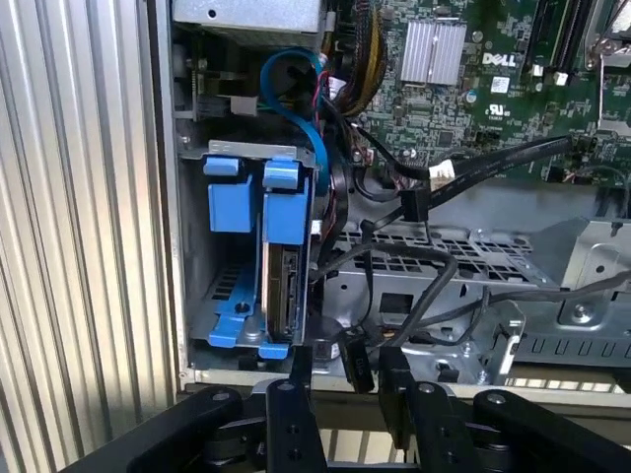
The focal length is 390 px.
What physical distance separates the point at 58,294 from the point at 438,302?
374 millimetres

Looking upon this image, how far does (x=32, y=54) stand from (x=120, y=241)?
0.17m

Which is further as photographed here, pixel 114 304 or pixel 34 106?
pixel 114 304

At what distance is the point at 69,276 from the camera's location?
1.285 feet

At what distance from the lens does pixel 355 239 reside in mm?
339

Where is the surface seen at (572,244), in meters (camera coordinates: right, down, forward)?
(0.183, 0.003, 0.276)

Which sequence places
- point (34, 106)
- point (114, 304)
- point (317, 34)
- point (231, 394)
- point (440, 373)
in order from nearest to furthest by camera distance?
point (231, 394)
point (317, 34)
point (440, 373)
point (34, 106)
point (114, 304)

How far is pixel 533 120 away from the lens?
317mm

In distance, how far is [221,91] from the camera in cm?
22.5

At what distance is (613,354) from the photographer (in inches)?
12.01

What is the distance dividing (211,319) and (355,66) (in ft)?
0.61

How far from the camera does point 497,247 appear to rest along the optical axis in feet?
1.15

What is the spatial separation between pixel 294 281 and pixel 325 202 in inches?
2.80

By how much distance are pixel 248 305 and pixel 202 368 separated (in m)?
0.05

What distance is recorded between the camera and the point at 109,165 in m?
0.35

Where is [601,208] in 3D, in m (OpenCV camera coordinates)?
(0.265, -0.030, 0.357)

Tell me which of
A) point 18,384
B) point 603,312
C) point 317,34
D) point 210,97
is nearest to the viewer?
point 317,34

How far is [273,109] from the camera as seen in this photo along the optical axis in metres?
0.25

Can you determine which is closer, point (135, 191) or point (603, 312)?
point (603, 312)

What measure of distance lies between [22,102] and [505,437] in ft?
1.37

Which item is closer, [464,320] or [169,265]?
[169,265]

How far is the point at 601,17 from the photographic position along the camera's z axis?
28.7 centimetres

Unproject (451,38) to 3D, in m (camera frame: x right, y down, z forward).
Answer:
(0.100, -0.150, 0.287)
